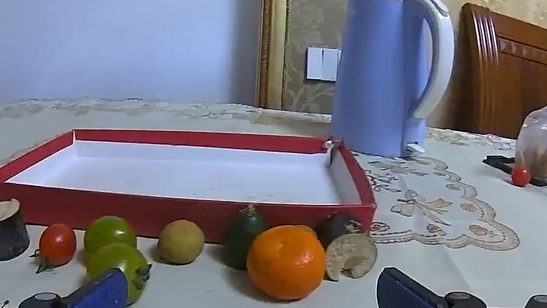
Q: A cursor meant for the green tomato located at (117, 255) was placed on the blue kettle by mistake. Which direction, as seen in this photo, corrects it: right or left?
A: Left
Q: Which side edge of the image, right or left, would the blue kettle reach first if pushed sideways along the shortest route out?
A: Right
Q: Explaining to a person looking back at the camera: is the orange located at (287, 258) on their left or right relative to the green tomato located at (117, 255)?
A: Left
Q: In a mirrored copy of the camera image, which side of the small red tomato located at (521, 176) would the orange located at (287, 258) appear on: left or right?
A: Right
Q: Would a gripper entering from the left border of the photo reach the small red tomato located at (521, 176) sooner than one entering from the right border?
A: No
